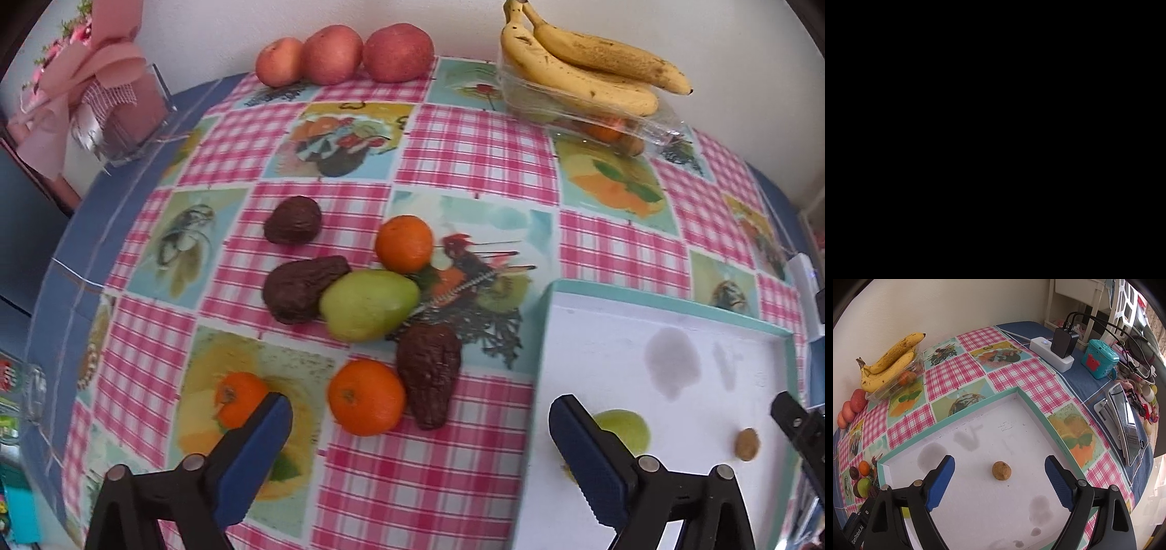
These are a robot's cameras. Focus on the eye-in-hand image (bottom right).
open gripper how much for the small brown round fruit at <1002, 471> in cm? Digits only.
2.5
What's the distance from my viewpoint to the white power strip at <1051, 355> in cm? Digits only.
23.4
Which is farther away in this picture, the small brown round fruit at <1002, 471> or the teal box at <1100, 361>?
teal box
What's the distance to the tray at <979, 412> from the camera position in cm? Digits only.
19.0
